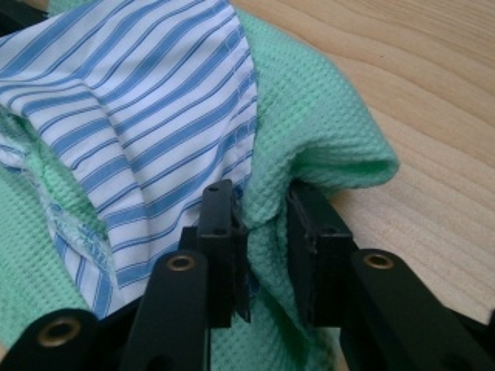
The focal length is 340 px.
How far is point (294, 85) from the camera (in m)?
0.094
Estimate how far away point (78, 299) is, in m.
0.089
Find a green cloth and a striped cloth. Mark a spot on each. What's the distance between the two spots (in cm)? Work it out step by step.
Green cloth: at (322, 146), depth ≈ 8.3 cm
Striped cloth: at (124, 79), depth ≈ 11.4 cm
Difference in the image plane ≈ 6.4 cm
Depth difference = 11.4 - 8.3 = 3.1 cm
Straight-line distance = √(difference in the image plane² + depth difference²) = √(6.4² + 3.1²) = 7.1 cm
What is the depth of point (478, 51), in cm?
13.7
